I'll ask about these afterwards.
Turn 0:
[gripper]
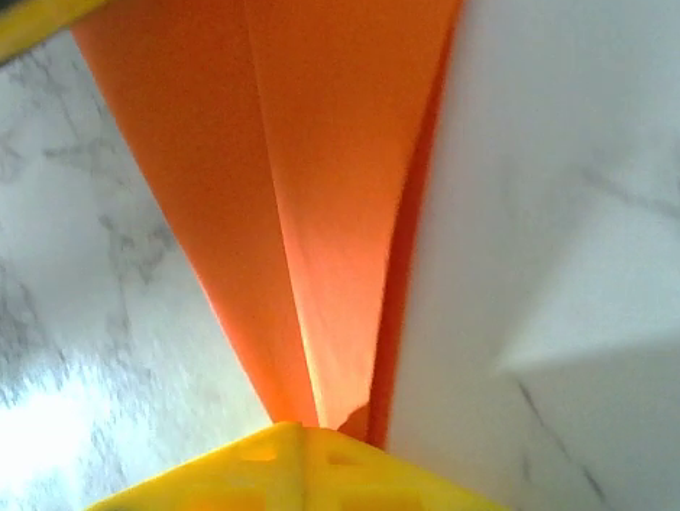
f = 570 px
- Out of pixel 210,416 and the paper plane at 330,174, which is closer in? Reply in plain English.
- Closer: the paper plane at 330,174
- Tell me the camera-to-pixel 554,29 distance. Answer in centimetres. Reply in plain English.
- I'd say 7.1 cm.
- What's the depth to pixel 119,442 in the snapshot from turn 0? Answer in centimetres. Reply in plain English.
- About 12.7 cm from the camera.
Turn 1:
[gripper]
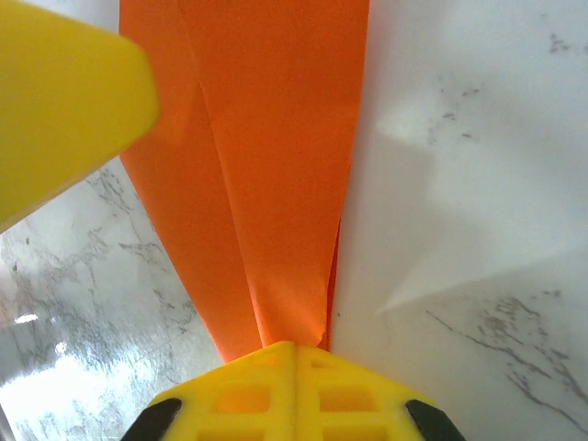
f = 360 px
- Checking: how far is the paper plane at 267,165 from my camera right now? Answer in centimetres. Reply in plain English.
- It's roughly 9.5 cm from the lens.
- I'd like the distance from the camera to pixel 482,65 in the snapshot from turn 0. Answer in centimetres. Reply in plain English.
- It's about 7.6 cm away.
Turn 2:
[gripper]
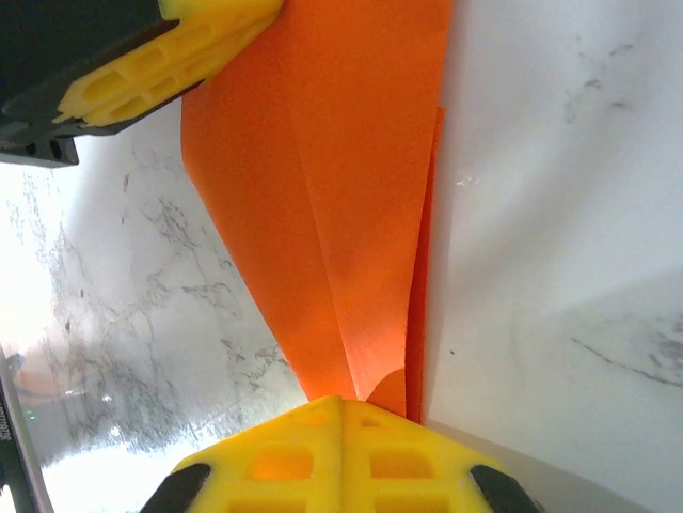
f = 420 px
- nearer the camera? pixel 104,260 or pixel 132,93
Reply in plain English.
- Pixel 132,93 is in front.
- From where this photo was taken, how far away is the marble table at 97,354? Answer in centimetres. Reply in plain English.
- Roughly 20.1 cm from the viewpoint.
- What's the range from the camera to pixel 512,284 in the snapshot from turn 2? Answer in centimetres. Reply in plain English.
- Close to 7.2 cm.
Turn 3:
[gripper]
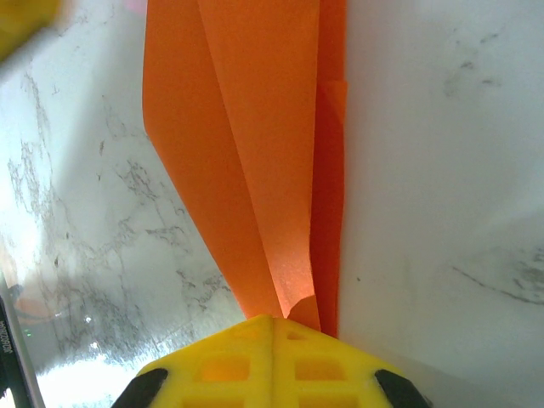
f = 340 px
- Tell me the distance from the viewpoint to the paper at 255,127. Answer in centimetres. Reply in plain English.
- 9.5 cm, roughly.
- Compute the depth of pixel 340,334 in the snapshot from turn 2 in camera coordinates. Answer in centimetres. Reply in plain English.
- 9.5 cm or so.
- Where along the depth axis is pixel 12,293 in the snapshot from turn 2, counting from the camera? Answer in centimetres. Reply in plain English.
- It's 31.5 cm away.
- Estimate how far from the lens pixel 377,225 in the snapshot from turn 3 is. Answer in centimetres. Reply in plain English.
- Approximately 7.7 cm.
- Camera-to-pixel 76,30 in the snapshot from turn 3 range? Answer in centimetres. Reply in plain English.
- Its depth is about 19.9 cm.
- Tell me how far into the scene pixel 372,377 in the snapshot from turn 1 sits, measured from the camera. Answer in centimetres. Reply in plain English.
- The depth is 7.3 cm.
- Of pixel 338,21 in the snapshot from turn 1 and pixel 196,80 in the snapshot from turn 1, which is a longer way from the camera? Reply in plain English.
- It's pixel 196,80 in the snapshot from turn 1.
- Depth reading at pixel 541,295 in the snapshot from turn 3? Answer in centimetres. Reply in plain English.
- It's about 5.7 cm away.
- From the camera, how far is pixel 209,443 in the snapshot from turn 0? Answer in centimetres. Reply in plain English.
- Estimated at 11.1 cm.
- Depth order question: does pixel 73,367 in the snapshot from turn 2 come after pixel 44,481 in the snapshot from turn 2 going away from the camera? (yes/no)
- no
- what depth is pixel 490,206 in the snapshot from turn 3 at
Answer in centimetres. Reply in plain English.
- 6.2 cm from the camera.
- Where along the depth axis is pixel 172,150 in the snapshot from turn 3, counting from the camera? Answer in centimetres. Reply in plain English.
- 12.7 cm from the camera.
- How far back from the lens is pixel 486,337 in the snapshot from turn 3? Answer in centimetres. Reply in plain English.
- It's about 6.3 cm away.
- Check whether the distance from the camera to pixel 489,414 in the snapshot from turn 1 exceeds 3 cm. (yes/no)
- yes
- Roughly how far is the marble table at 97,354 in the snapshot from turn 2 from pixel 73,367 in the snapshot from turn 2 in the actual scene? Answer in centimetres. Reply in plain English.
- Roughly 3.8 cm in a straight line.
